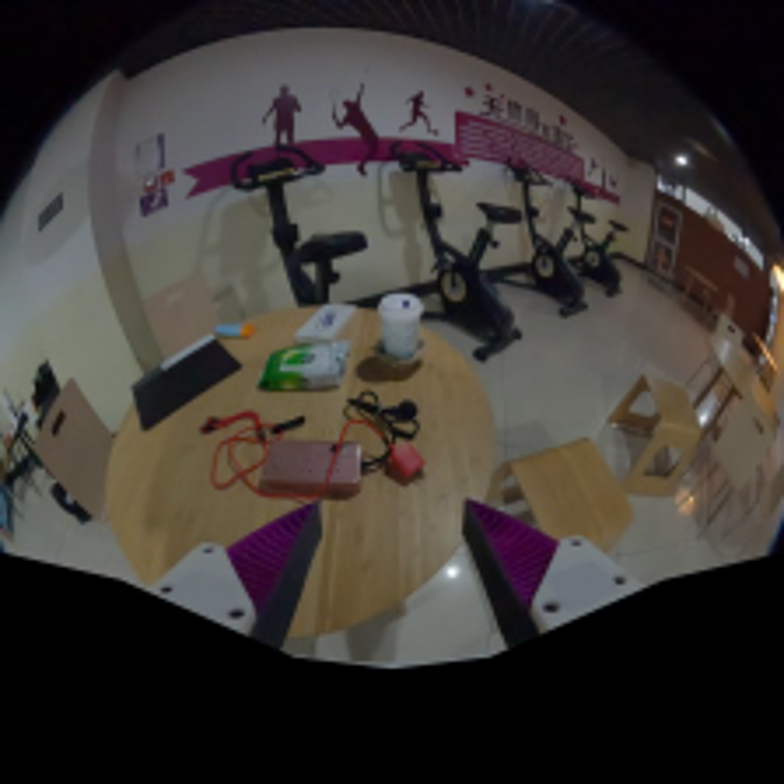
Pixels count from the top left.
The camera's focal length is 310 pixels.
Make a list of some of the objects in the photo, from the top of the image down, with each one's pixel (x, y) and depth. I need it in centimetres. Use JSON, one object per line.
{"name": "black exercise bike", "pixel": [323, 250], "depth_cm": 107.7}
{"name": "black exercise bike", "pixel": [596, 264], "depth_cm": 314.4}
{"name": "black exercise bike", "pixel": [551, 271], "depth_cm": 261.8}
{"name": "black exercise bike", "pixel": [467, 295], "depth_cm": 212.2}
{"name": "white paper cup", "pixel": [400, 316], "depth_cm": 58.7}
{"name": "wooden chair", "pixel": [180, 316], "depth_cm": 124.0}
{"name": "green wet wipes pack", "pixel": [309, 365], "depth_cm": 63.9}
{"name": "black folder", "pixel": [166, 390], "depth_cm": 63.5}
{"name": "black cable", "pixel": [393, 425], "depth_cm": 54.9}
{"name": "red cube charger", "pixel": [404, 463], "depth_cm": 45.0}
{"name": "pink power bank", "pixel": [292, 467], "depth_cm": 45.7}
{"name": "wooden stool", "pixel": [568, 491], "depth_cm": 77.2}

